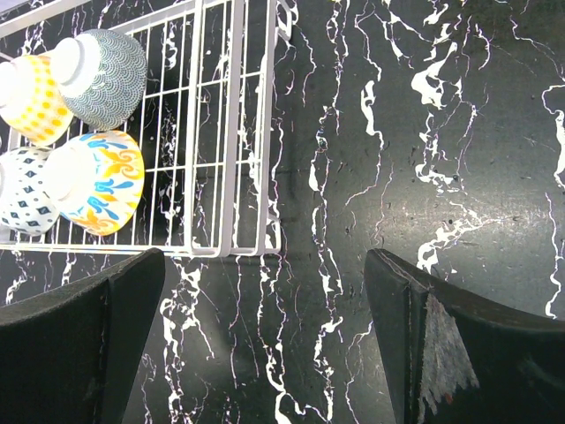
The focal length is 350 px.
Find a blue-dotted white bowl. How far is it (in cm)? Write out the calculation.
Position in the image: (22, 190)
Endpoints: (29, 147), (29, 234)
Span in pixels = 234 − 147 = 87 px
True span ≈ 10.6 cm
Depth = focal length × true span ÷ span in pixels = 350 × 10.6 ÷ 87 = 42.6 cm
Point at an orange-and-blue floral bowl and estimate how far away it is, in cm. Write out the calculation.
Position in the image: (97, 181)
Endpoints: (78, 136), (119, 229)
Span in pixels = √((119 − 78)² + (229 − 136)²) = 102 px
True span ≈ 10.4 cm
Depth = focal length × true span ÷ span in pixels = 350 × 10.4 ÷ 102 = 35.7 cm
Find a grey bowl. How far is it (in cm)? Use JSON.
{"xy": [110, 75], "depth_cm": 35.8}
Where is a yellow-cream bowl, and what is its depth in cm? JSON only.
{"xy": [31, 97], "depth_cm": 40.5}
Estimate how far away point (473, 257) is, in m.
0.274
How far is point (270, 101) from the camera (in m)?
0.316
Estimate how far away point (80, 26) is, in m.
0.521
